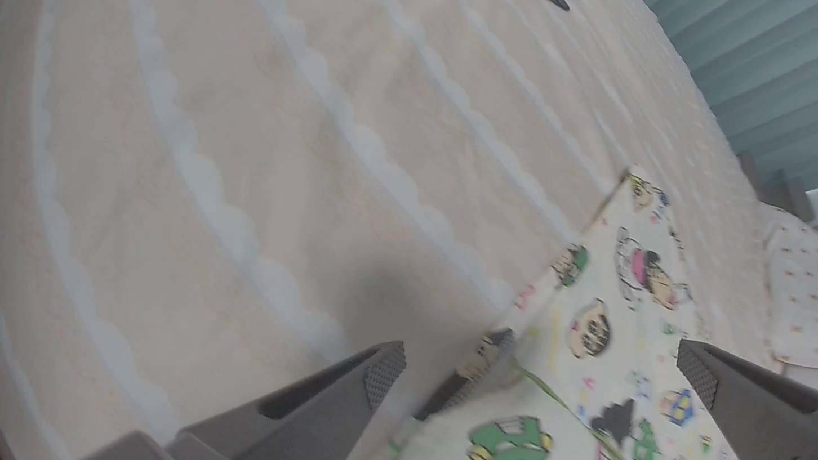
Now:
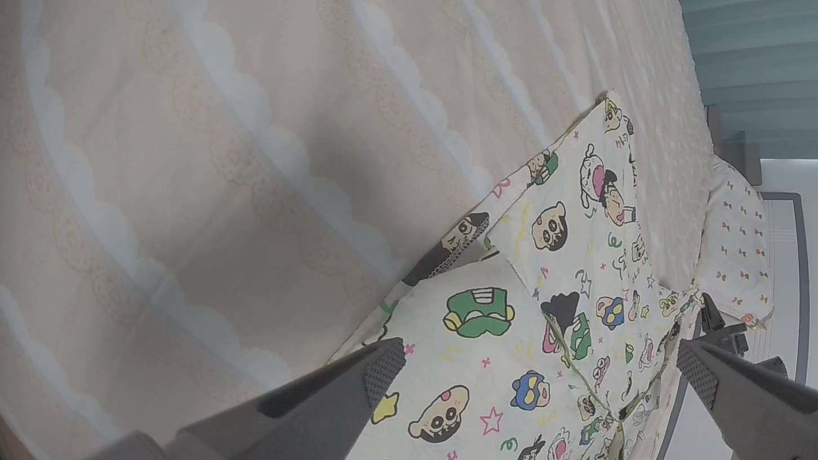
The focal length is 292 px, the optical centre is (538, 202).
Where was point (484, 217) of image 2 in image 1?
[506, 333]
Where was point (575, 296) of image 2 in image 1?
[630, 403]
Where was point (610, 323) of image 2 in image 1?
[679, 419]
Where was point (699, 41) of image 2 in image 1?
[714, 93]
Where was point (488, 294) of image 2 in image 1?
[517, 424]
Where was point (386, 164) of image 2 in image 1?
[386, 289]
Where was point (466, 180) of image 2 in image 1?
[482, 295]
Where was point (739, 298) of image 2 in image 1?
out of view
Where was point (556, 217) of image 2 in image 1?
[596, 316]
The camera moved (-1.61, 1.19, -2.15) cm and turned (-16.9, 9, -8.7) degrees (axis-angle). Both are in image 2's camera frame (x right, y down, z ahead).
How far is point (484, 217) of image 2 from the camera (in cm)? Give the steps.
Same point in image 1: (506, 333)
Lens distortion: small
Corrected for the turn = (506, 333) rotated by (16.9, -9, 8.7) degrees = (450, 233)
Shift in x = 450 − 484 = -34 px
Pixels from centre = 450 − 538 = -88 px
Depth = (focal length × move right − pixels from centre × move ahead) / shift = (292 × (-1.61) − (-88) × (-2.15)) / (-34) = (-470.12 − 189.2) / (-34) = -659.32 / (-34) = 19.4 cm
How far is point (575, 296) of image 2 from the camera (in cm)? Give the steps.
Same point in image 1: (630, 403)
Lens distortion: too large to triangulate
Depth by eye ≈ 26.3 cm
